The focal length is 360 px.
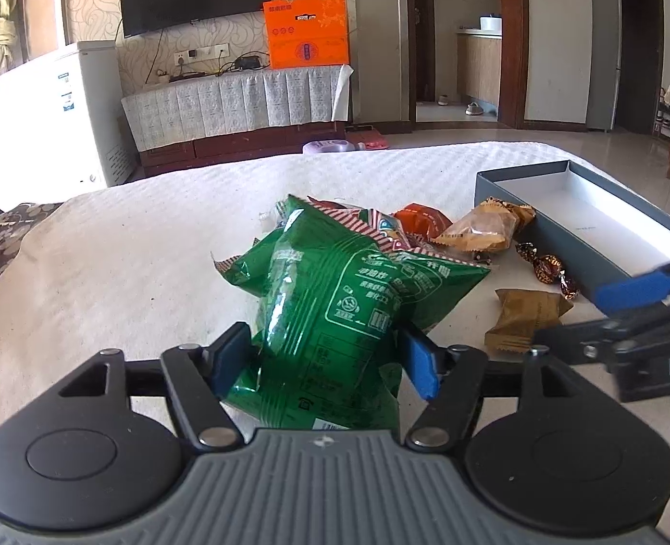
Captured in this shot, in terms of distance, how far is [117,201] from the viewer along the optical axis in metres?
0.45

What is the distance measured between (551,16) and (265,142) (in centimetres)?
253.4

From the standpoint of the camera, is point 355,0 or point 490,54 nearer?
point 355,0

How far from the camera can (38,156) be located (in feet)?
4.42

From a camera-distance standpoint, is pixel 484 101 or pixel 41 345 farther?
pixel 484 101

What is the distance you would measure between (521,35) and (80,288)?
3.03 meters

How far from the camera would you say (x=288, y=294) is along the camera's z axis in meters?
0.14

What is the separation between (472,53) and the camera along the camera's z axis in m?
2.92

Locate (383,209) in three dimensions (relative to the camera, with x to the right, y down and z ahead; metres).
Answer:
(0.052, -0.067, 0.381)

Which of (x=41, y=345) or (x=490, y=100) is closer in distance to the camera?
(x=41, y=345)

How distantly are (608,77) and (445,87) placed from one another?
6.029ft

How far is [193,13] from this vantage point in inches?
62.48

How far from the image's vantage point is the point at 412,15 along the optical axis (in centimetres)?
186.1

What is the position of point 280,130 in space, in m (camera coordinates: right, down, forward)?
(-0.293, -0.761, 1.817)

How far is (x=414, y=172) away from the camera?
0.46 metres

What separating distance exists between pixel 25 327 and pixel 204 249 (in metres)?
0.20

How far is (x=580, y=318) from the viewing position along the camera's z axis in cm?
22.8

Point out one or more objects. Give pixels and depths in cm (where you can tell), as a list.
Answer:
- green snack bag [340,310]: 13.7 cm
- clear-wrapped brown pastry [485,230]
- orange-red packet [422,218]: 30.7 cm
- white-covered counter [132,251]: 33.8 cm
- dark foil candy [547,266]: 26.3 cm
- grey box [562,232]: 25.5 cm
